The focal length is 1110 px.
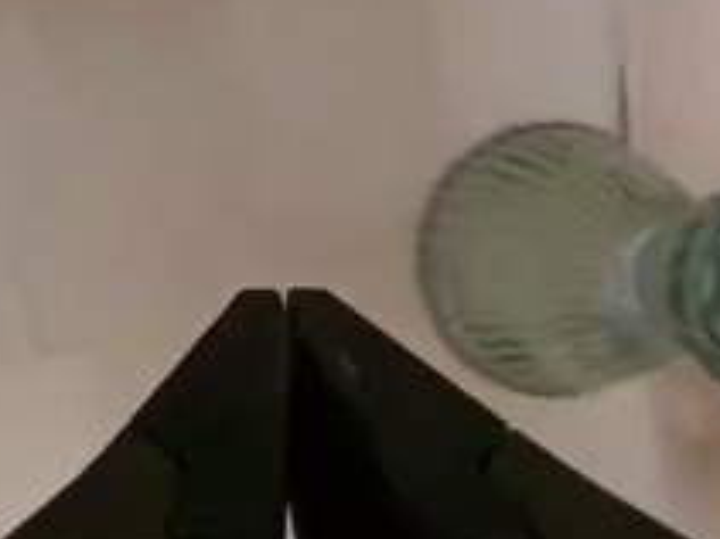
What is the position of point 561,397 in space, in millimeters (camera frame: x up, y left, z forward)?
(-31, -49, 298)

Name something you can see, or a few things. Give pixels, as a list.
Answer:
- upright olive-green glass holder (632, 260)

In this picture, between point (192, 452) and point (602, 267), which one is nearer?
point (192, 452)

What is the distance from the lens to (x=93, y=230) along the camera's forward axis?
26.2 centimetres

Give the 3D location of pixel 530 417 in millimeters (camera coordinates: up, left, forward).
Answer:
(-37, -41, 297)

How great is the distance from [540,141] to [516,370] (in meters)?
0.06

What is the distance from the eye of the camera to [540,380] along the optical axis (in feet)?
0.96

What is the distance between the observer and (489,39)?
287 mm

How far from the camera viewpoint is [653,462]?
12.07 inches

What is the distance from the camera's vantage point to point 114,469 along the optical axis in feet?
0.23

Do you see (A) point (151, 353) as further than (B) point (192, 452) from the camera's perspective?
Yes

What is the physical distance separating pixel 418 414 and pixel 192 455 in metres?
0.02

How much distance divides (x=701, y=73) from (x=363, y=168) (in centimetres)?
9.5

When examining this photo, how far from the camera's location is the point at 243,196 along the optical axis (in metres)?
0.27

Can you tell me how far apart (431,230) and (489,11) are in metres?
0.06

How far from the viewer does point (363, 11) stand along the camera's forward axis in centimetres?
27.7

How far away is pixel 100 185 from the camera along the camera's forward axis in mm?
262
